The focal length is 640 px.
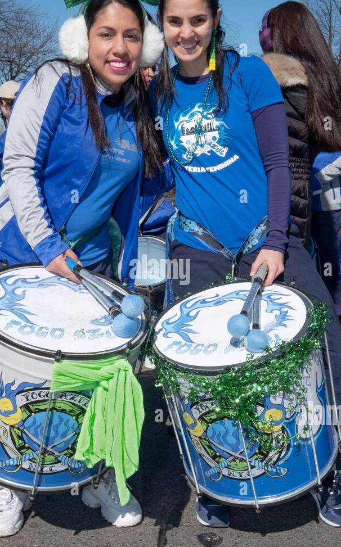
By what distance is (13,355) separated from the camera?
6.53 feet

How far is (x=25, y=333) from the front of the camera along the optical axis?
2.02 m

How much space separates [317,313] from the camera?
82.4 inches

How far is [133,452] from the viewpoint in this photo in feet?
6.73

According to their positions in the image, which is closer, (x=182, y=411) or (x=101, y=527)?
(x=182, y=411)

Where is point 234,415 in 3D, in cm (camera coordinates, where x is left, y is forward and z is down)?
(-20, 194, 43)

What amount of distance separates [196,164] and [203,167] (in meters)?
0.04

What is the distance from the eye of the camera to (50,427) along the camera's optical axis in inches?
80.7

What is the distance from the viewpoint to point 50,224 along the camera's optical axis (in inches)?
94.0

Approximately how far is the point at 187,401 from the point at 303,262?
0.81 meters

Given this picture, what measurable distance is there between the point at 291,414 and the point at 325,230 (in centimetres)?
153

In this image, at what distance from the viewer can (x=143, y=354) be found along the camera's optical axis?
2.20m

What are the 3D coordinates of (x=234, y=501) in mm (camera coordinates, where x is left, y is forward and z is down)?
(-213, 2121, 760)

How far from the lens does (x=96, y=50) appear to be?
2404 millimetres

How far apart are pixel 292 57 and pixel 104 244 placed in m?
1.09

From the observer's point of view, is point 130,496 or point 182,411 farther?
point 130,496

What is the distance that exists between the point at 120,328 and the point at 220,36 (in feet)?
4.01

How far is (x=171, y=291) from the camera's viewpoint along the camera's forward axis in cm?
274

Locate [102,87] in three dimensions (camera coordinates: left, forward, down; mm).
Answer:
(259, 2476, -710)

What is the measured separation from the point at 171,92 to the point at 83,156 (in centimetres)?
44
